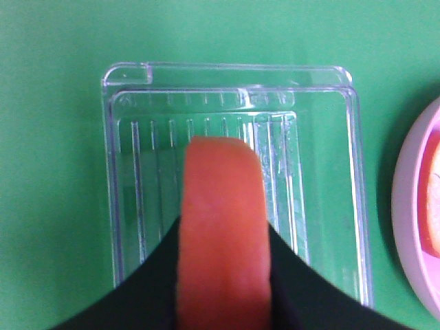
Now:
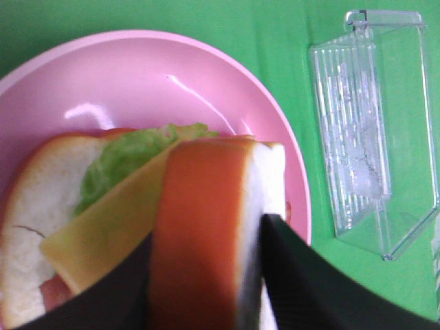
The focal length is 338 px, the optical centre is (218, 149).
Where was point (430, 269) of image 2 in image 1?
out of view
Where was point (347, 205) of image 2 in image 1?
out of view
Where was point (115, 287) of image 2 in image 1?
on the gripper
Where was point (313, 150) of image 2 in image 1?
out of view
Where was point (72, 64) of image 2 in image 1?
out of view
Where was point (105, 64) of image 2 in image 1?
out of view
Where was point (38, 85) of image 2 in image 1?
out of view
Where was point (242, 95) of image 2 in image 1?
out of view
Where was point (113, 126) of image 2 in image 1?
out of view
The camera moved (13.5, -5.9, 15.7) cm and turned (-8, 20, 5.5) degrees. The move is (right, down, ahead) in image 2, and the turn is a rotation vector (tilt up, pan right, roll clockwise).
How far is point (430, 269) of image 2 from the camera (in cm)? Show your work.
Same point in image 1: out of view, so can't triangulate
Estimated depth ≈ 48.4 cm
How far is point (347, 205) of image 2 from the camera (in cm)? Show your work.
Same point in image 1: out of view, so can't triangulate
Estimated depth ≈ 31.0 cm
